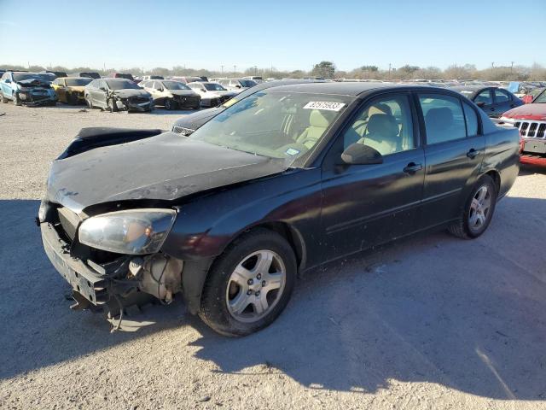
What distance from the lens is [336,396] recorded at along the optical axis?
2.44 meters

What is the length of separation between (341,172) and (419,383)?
5.06 ft

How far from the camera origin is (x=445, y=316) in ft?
10.8

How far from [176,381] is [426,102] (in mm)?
3364

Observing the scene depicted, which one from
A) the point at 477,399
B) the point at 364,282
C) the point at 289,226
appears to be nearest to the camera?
the point at 477,399

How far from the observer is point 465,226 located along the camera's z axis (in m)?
4.72

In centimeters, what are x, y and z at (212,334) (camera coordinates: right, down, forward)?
(-42, 91, 297)

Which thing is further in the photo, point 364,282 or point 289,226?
point 364,282

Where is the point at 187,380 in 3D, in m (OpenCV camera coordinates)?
(-0.51, 1.05, 2.52)

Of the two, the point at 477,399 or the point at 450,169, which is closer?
the point at 477,399

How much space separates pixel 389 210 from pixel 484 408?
1706 millimetres

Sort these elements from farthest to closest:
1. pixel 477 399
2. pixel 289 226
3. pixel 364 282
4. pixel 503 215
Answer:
pixel 503 215
pixel 364 282
pixel 289 226
pixel 477 399

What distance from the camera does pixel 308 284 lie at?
371cm

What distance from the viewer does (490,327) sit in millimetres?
3182

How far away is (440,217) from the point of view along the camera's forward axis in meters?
4.33

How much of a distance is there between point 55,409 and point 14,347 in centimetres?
71

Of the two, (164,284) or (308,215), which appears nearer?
(164,284)

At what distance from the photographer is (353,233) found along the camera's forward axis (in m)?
3.46

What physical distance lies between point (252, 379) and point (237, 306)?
514 mm

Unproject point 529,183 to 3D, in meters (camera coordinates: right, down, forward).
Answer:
(4.63, -0.39, 7.62)

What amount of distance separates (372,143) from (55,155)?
770 cm

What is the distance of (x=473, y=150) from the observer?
4.49 m

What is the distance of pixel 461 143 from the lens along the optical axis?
4379 mm
